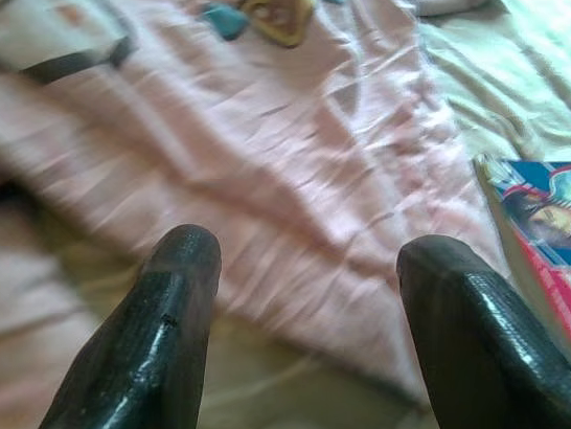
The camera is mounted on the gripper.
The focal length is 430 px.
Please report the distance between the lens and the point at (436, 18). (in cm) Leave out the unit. 49.7
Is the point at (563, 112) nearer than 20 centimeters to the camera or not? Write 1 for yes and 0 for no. 0
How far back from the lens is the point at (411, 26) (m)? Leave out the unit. 0.359
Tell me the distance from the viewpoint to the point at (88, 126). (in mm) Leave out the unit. 215
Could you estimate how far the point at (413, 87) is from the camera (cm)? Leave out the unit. 32.7
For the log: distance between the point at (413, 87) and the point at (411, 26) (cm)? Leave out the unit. 6.9
